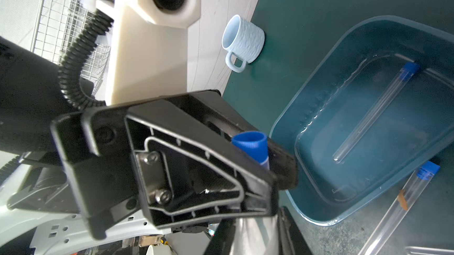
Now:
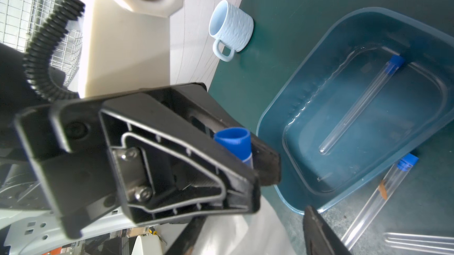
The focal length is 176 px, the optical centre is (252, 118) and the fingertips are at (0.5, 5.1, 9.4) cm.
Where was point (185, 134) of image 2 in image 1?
[203, 138]
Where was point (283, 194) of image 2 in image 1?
[297, 202]
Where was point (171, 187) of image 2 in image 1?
[189, 191]
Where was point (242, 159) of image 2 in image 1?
[259, 162]
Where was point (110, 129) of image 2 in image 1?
[134, 133]
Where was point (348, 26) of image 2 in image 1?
[360, 35]
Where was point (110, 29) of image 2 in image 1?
[135, 41]
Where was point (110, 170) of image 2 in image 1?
[133, 173]
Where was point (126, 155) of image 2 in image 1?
[148, 158]
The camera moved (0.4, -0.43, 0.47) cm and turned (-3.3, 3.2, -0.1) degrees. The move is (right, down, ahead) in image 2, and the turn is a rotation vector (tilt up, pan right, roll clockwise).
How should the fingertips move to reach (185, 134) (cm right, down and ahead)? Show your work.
Same point in image 1: (203, 138)
Lens distortion: small
Corrected for the turn = (203, 138) rotated by (3.3, -3.2, 0.1) degrees = (192, 128)
Parallax in x = 192 - 185 = 7 px, too small to triangulate
Depth by eye: about 8.4 cm
Right of the camera = (x - centre x) * depth / focal length = (185 - 252) * 8.4 / 176 = -3.2 cm
Down from the camera = (y - centre y) * depth / focal length = (134 - 118) * 8.4 / 176 = 0.8 cm
Offset = (right, down, depth) - fingertips = (-3.2, 0.8, 8.4) - (0.5, 5.1, 9.4) = (-3.7, -4.3, -1.0) cm
Between the fingers? no
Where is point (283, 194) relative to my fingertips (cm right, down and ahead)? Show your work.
Same point in image 1: (297, 202)
Lens distortion: small
Corrected for the turn = (297, 202) rotated by (3.3, -3.2, 0.1) degrees = (286, 189)
Parallax in y = 189 - 194 = -5 px, too small to triangulate
Depth by eye: about 24.8 cm
Right of the camera: about 4.4 cm
Down from the camera: about 10.0 cm
Offset = (right, down, depth) - fingertips = (4.4, 10.0, 24.8) - (0.5, 5.1, 9.4) = (3.9, 4.9, 15.4) cm
Between the fingers? no
